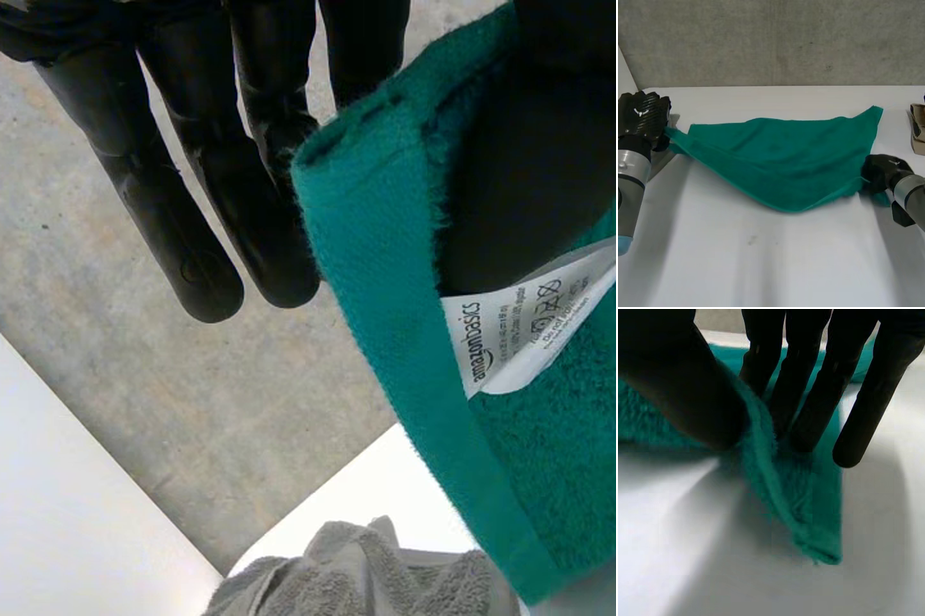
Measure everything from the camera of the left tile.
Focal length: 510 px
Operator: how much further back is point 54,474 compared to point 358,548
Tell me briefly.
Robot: It's 209 mm farther away.
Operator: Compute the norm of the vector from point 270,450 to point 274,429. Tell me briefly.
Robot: Somewhere around 29 mm.
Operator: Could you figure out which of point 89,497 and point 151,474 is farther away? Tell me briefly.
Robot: point 151,474
